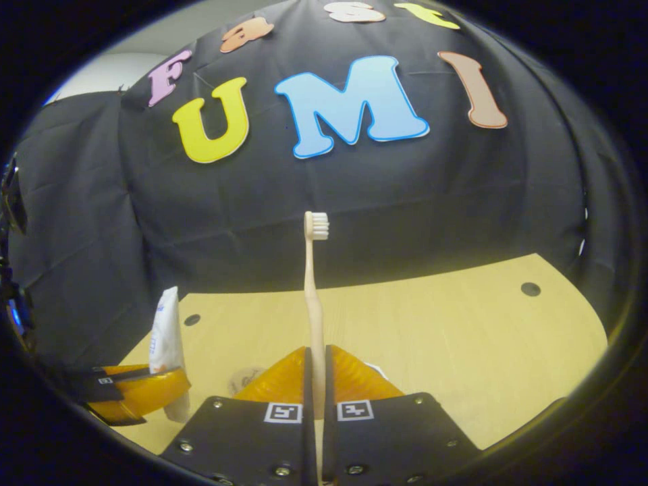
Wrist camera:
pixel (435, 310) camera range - 14.5 in
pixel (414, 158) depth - 18.6 in
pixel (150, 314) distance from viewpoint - 26.6 in
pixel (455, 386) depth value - 7.9 in
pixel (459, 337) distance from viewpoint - 11.3 in
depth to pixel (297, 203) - 23.7 in
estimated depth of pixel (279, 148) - 21.7 in
